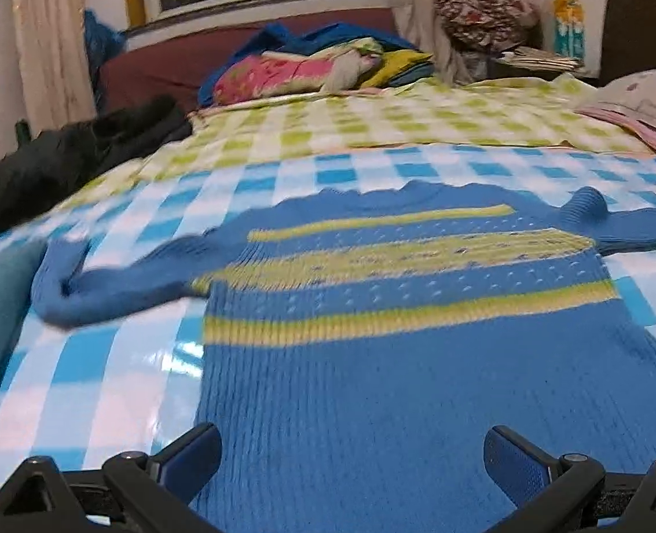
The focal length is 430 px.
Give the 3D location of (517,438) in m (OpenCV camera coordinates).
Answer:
(0.057, 0.051, 0.113)

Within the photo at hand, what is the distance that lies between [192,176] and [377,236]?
398mm

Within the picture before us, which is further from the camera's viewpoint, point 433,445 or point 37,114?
point 37,114

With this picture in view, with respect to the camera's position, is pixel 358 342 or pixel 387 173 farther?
pixel 387 173

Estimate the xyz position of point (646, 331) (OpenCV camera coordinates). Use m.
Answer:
(0.233, 0.039, 0.251)

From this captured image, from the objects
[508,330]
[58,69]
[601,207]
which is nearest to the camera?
[508,330]

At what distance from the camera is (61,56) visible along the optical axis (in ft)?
5.82

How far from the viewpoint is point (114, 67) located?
1974 millimetres

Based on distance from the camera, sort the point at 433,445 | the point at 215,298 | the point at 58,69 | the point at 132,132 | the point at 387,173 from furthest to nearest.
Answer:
1. the point at 58,69
2. the point at 132,132
3. the point at 387,173
4. the point at 215,298
5. the point at 433,445

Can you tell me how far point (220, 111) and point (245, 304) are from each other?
3.587 ft

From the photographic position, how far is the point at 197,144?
0.88 m

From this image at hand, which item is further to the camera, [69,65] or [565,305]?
[69,65]

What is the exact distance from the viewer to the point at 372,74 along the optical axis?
1763 millimetres

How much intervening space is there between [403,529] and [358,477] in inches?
1.48

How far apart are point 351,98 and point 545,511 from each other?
1.25 metres

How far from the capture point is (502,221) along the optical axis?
40.4cm

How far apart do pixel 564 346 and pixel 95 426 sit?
0.32 meters

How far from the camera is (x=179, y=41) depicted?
76.47 inches

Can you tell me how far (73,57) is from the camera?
1817 mm

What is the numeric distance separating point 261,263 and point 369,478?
8.78 inches

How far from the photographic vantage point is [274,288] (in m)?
0.34

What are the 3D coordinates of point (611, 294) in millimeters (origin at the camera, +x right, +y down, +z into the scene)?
(227, 15, 294)

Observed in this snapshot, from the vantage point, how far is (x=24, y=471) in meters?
0.07
